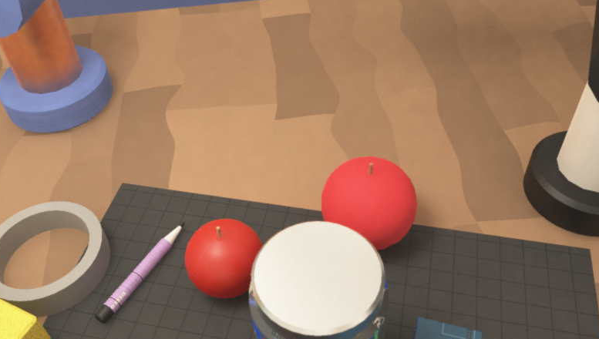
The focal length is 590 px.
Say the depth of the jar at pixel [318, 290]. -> 0.302 meters
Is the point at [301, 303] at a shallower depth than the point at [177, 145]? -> yep
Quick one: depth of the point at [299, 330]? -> 0.289 meters
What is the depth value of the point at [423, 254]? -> 0.472 meters
